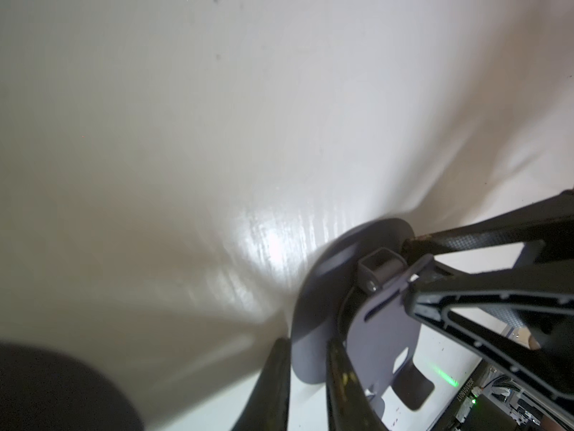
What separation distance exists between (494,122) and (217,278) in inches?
6.45

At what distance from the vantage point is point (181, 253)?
0.07 metres

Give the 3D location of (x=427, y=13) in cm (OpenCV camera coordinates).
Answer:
(4.7, -6.2, 7.5)

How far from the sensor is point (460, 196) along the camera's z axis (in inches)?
5.38

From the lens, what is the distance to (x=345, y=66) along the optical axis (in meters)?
0.07

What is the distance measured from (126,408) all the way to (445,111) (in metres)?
0.15

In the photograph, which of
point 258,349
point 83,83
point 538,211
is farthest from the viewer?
point 538,211

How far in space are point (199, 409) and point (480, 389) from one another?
0.47 meters

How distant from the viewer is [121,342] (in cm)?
6.5

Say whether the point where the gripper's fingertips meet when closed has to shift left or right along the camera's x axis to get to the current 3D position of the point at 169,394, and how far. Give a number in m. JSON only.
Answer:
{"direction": "left", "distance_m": 0.046}

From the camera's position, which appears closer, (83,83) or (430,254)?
(83,83)

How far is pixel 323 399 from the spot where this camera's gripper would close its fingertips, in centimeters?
5.5

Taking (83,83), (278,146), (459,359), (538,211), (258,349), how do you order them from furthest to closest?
(459,359), (538,211), (258,349), (278,146), (83,83)

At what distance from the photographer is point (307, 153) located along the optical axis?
7.2cm

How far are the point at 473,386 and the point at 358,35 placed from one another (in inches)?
19.83

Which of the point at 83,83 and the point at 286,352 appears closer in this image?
the point at 83,83

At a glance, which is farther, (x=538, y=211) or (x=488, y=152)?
(x=488, y=152)

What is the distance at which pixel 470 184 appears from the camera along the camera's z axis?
0.14 metres

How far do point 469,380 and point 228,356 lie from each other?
455 mm

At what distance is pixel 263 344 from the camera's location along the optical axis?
0.09 metres

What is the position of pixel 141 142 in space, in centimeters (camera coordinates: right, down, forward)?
(-3.0, -1.4, 5.4)

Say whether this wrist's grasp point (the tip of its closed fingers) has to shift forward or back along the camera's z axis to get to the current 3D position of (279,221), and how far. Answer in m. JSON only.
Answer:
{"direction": "back", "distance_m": 0.017}

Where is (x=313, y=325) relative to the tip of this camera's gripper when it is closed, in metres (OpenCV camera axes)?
(0.002, -0.007, 0.007)

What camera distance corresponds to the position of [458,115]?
10.5 centimetres

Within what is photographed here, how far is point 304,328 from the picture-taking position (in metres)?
0.10

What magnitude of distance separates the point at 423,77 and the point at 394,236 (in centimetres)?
6.4

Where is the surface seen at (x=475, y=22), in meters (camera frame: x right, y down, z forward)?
(0.075, -0.072, 0.088)
